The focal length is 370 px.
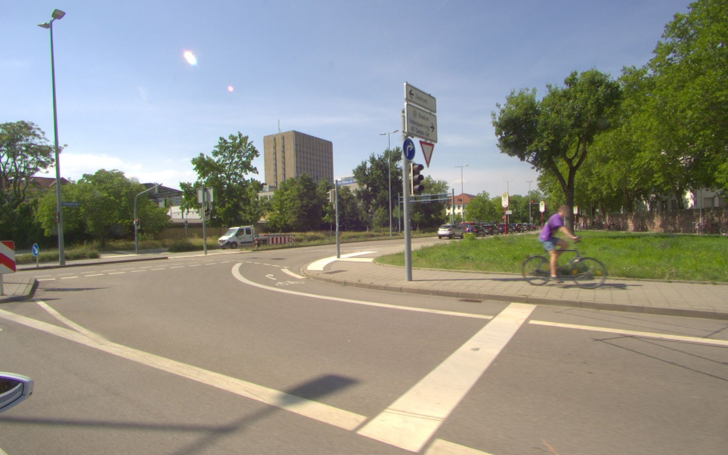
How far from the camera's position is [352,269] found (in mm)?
13596

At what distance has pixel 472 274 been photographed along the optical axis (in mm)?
11266

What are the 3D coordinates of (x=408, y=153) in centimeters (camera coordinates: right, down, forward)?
(122, -197, 1035)

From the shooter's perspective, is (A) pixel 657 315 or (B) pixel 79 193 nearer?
(A) pixel 657 315

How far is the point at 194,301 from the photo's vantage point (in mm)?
8472

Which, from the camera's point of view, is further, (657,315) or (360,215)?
(360,215)

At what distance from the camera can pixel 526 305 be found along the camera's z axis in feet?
25.5

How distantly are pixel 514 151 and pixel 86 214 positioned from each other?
3933cm

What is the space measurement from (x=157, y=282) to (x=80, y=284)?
2.29 meters

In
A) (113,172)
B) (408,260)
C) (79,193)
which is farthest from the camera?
(113,172)

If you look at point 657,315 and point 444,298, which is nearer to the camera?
point 657,315

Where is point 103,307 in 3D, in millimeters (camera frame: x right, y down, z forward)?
(-5459, 1611, 7831)

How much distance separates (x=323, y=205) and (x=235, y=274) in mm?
55976

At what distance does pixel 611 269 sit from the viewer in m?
9.97

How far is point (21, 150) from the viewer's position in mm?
48281

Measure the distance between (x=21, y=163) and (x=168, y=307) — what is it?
59.6m

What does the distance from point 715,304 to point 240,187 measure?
5283 centimetres

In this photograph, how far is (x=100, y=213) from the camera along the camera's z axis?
37045 mm

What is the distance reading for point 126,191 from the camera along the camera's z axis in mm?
37474

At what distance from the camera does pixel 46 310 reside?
7529mm

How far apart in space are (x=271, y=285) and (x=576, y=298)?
7.81 metres

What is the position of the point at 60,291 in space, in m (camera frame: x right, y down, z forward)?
(-8.04, 1.64, 9.91)

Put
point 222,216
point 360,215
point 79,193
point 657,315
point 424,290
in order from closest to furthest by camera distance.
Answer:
point 657,315
point 424,290
point 79,193
point 222,216
point 360,215
